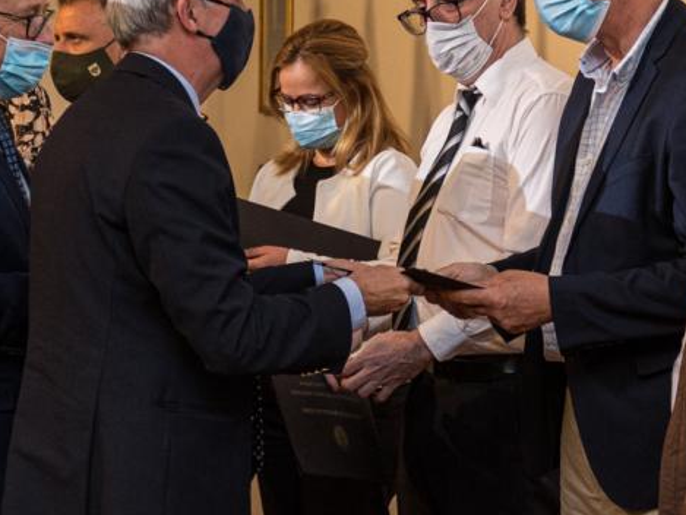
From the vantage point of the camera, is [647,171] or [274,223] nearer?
[647,171]

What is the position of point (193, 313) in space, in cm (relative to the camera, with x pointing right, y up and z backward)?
(-22, -8, -238)

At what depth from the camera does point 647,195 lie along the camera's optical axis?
266 centimetres

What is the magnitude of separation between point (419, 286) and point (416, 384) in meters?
0.50

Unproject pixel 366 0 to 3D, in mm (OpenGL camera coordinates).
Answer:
(89, 991, -6226)

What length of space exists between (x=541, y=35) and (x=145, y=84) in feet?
7.67

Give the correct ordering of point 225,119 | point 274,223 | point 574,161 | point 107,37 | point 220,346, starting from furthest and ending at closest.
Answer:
1. point 225,119
2. point 107,37
3. point 274,223
4. point 574,161
5. point 220,346

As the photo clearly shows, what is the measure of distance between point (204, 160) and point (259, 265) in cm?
88

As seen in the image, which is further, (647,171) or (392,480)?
(392,480)

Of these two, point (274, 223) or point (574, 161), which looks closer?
point (574, 161)

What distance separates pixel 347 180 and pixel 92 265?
148 cm

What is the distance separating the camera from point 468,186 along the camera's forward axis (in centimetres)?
323

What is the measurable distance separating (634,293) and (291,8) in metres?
4.68

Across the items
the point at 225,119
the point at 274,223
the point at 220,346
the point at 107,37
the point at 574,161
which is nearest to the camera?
the point at 220,346

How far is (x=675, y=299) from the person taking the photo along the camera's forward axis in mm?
2595

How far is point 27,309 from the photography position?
9.08ft

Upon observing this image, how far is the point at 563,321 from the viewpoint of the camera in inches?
104

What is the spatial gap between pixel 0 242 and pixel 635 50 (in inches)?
45.0

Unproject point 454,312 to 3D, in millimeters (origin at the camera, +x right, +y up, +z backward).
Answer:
(193, -95, -2803)

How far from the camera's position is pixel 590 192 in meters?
2.74

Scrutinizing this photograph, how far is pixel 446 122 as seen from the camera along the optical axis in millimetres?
3476

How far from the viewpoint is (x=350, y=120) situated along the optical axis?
3901 mm

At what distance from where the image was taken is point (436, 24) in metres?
3.36
